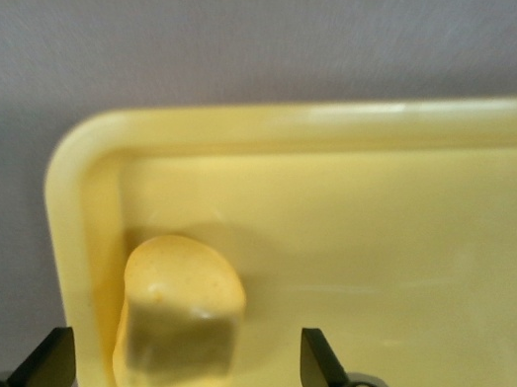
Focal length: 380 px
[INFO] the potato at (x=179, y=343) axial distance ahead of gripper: 1.9 centimeters
